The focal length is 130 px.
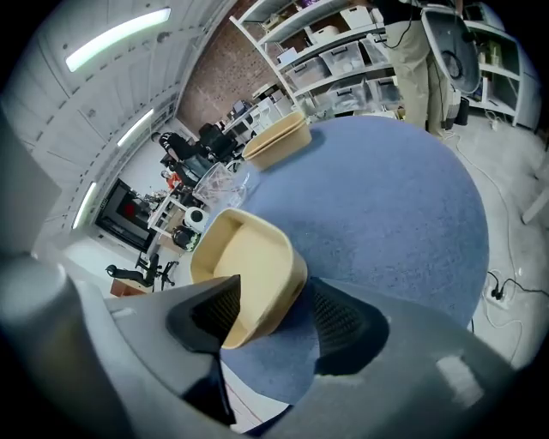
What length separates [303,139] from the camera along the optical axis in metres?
0.247

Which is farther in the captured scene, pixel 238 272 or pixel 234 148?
pixel 234 148

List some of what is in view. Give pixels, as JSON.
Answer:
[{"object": "clear glass bowl", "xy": [225, 182]}]

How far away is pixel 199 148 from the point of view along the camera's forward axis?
292.3 cm

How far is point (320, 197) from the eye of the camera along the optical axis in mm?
160

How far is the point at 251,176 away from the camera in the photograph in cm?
32.4

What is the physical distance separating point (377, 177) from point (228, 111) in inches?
152.97

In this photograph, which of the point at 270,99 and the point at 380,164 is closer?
the point at 380,164

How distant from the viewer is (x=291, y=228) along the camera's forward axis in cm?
16.1

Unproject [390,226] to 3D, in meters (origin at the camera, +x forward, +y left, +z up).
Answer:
(0.092, -0.104, -0.010)

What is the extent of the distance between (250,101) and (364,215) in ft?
10.863

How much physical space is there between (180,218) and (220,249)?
2.067 metres

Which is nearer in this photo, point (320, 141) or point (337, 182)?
point (337, 182)

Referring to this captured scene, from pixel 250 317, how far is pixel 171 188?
3.892 metres

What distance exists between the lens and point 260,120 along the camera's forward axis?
5.797ft

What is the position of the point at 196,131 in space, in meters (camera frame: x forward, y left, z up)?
(3.842, 2.850, 3.109)

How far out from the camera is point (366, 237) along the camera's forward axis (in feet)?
0.334

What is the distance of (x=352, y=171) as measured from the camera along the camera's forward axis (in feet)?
0.494
